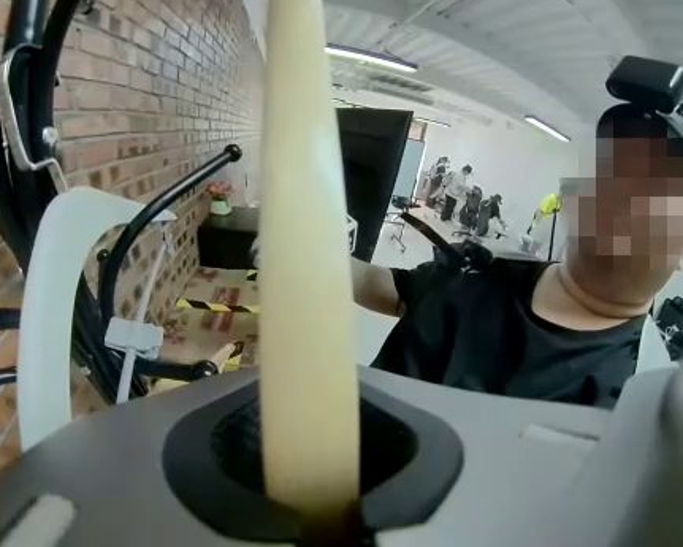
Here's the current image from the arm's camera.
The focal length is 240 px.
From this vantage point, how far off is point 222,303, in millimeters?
Point 222,303 sits about 959 millimeters away.
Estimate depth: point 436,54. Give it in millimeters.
Around 2367 millimeters.
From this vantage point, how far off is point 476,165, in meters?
That's 4.670 meters.
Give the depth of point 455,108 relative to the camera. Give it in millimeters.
4328 millimeters.
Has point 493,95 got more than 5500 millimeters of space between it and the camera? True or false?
False
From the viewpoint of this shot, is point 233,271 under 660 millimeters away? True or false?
False
